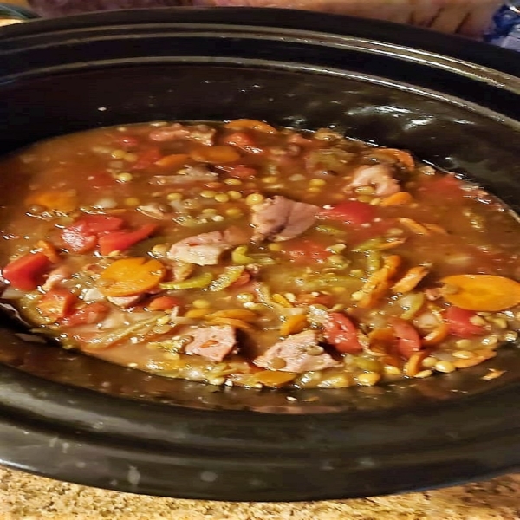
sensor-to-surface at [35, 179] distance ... 528 millimeters.
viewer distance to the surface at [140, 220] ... 499 millimeters.
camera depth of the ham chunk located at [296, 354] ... 432 millimeters.
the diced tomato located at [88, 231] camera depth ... 487 millimeters.
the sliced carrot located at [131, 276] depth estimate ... 465 millimeters.
